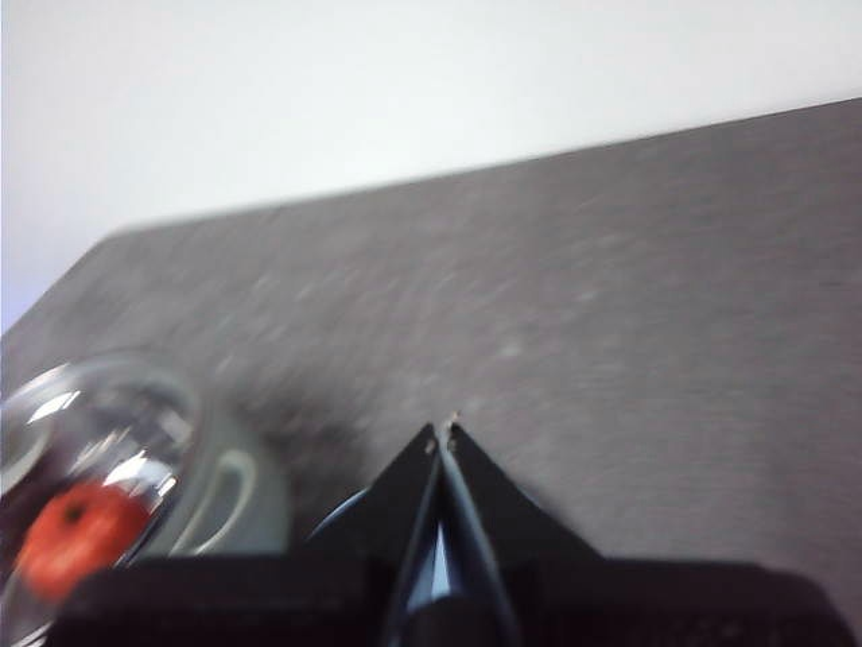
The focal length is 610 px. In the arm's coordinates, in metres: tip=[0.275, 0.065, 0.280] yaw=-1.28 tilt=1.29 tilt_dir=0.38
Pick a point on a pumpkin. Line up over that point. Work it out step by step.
Pumpkin: pixel (80, 538)
Where the gripper would land: below the picture
Gap right in the picture ≈ -0.281 m
Gap up in the picture ≈ 0.127 m
Picture right, in the arm's axes = (cos(yaw), sin(yaw)) = (cos(-1.28), sin(-1.28)) = (0.287, -0.958)
Picture up, in the arm's axes = (-sin(yaw), cos(yaw)) = (0.958, 0.287)
Move = gap right * picture right + gap up * picture up = -0.281 * (0.287, -0.958) + 0.127 * (0.958, 0.287) = (0.041, 0.306) m
Goal = tip + move = (0.275, 0.065) + (0.041, 0.306) = (0.316, 0.371) m
Distance to move = sqrt(0.041^2 + 0.306^2) = 0.309 m
Lined up before moving (within 0.02 m)? 0.309 >= 0.02, so no
